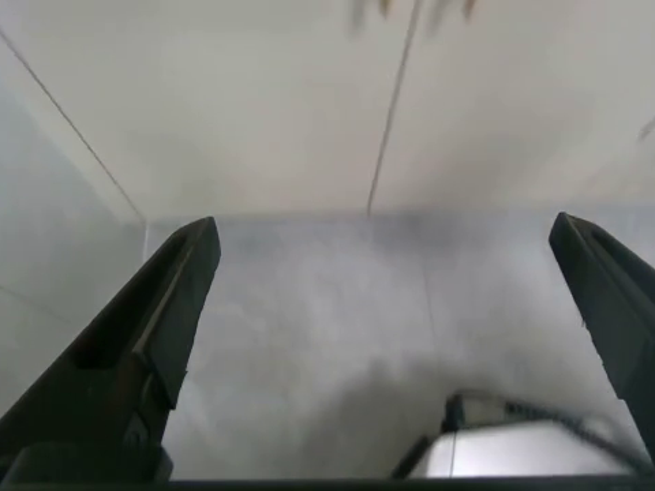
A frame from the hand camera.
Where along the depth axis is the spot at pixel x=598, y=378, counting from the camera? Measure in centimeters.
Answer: It's about 82.7 centimeters away.
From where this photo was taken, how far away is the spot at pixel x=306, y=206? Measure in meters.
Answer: 0.794 meters from the camera.
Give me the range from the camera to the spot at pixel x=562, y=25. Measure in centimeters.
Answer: Looks like 47.3 centimeters.
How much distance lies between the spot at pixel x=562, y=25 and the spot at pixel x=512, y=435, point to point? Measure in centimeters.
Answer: That's roughly 49.8 centimeters.
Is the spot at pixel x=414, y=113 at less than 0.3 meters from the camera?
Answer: no
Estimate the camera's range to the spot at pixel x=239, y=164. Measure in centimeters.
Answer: 66.2 centimeters or so.
